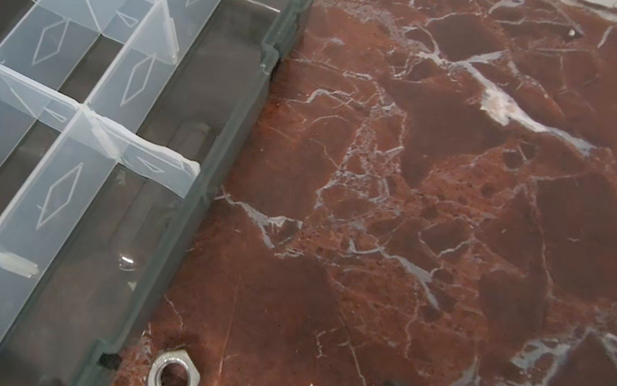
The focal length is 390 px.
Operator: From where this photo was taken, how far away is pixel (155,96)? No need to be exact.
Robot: I'd estimate 236 millimeters.
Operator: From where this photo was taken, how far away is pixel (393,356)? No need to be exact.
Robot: I'd estimate 213 millimeters.
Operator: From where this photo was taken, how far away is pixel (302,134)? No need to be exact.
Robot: I'd estimate 248 millimeters.
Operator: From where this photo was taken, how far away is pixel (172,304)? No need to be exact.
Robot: I'd estimate 200 millimeters.
